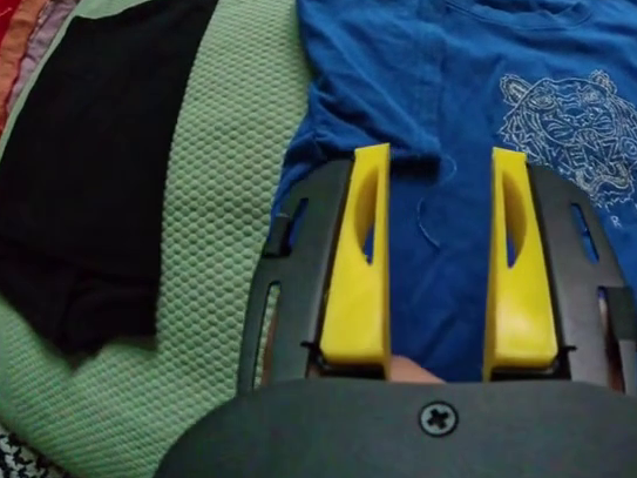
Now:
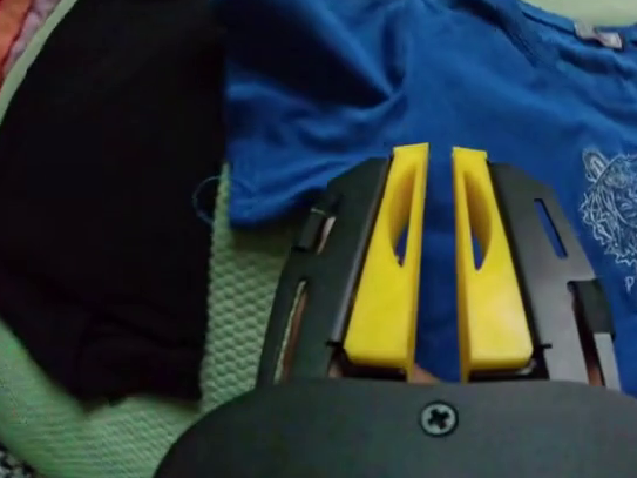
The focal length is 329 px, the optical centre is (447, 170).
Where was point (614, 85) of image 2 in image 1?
[539, 19]
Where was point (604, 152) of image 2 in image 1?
[526, 77]
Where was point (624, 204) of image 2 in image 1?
[552, 124]
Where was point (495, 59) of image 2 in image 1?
[407, 13]
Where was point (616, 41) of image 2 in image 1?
out of view
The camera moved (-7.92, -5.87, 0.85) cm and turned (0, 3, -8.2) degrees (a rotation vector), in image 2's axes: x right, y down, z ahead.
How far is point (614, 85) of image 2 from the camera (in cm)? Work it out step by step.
In image 1: (539, 19)
Lens distortion: too large to triangulate
Depth ≈ 33.4 cm
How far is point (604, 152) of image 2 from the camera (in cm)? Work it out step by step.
In image 1: (526, 77)
Lens distortion: too large to triangulate
Depth ≈ 29.2 cm
